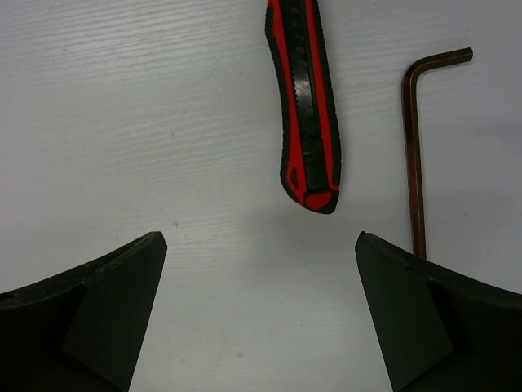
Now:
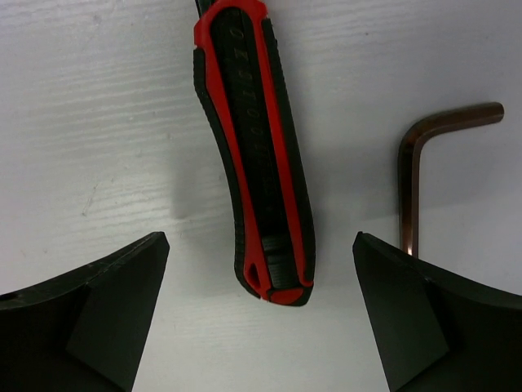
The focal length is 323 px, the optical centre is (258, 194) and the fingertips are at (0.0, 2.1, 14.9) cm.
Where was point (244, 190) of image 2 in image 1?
[291, 106]
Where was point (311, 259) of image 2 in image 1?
[338, 165]
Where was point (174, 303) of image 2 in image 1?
[228, 218]
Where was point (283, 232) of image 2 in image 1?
[318, 139]
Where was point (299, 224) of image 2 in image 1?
[330, 136]
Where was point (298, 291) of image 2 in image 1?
[328, 195]
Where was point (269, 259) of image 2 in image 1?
[307, 160]
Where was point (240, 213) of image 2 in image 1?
[287, 124]
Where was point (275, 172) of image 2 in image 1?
[314, 92]
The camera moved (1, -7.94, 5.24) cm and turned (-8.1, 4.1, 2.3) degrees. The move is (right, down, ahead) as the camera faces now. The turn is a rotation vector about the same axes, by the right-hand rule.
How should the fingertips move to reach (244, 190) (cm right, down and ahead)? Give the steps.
Match in image 1: (291, 106)
Lens distortion: small
Without the rotation = (291, 106) rotated by (8.1, -4.1, -2.3) degrees = (264, 54)
Disparity in y = 54 − 190 = -136 px
Pixels from centre = 54 − 194 = -140 px
Depth = (focal length × move down − pixels from centre × move ahead) ÷ disparity = (323 × (-7.94) − (-140) × 5.24) ÷ (-136) = (-2564.62 − (-733.6)) ÷ (-136) = -1831.02 ÷ (-136) = 13.5 cm
Right of the camera = (x − centre x) × depth ÷ focal length = (244 − 258) × 13.5 ÷ 323 = -0.6 cm
Down from the camera = (y − centre y) × depth ÷ focal length = (190 − 194) × 13.5 ÷ 323 = -0.2 cm
From the fingertips = (right, down, depth) − fingertips = (-0.6, -0.2, 13.5) − (0.0, 2.1, 14.9) = (-0.6, -2.3, -1.4) cm
If I closed now, would that point be between the fingertips? no
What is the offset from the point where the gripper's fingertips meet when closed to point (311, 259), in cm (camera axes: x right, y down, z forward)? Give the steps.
Match in image 1: (338, 165)
Lens distortion: small
Without the rotation = (338, 165) rotated by (8.1, -4.1, -2.3) degrees = (313, 116)
Disparity in y = 116 − 259 = -143 px
Pixels from centre = 116 − 194 = -78 px
Depth = (focal length × move down − pixels from centre × move ahead) ÷ disparity = (323 × (-7.94) − (-78) × 5.24) ÷ (-143) = (-2564.62 − (-408.72)) ÷ (-143) = -2155.9 ÷ (-143) = 15.1 cm
Right of the camera = (x − centre x) × depth ÷ focal length = (311 − 258) × 15.1 ÷ 323 = 2.5 cm
Down from the camera = (y − centre y) × depth ÷ focal length = (259 − 194) × 15.1 ÷ 323 = 3.0 cm
From the fingertips = (right, down, depth) − fingertips = (2.5, 3.0, 15.1) − (0.0, 2.1, 14.9) = (2.5, 0.9, 0.2) cm
If I closed now, would that point be between the fingertips? maybe
